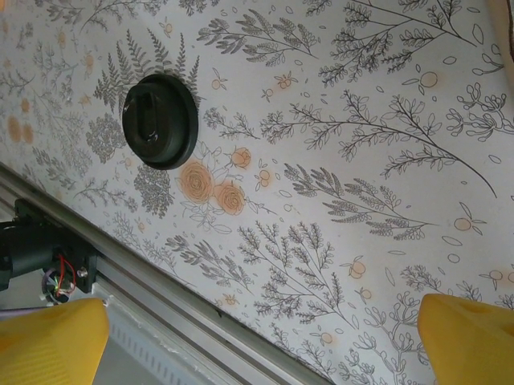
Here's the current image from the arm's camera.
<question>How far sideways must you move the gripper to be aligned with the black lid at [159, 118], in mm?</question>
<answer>left by 88mm</answer>
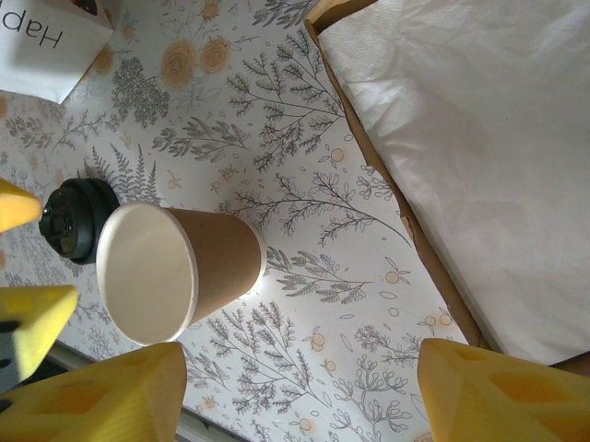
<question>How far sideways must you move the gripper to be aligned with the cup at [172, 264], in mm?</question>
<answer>left by 87mm</answer>
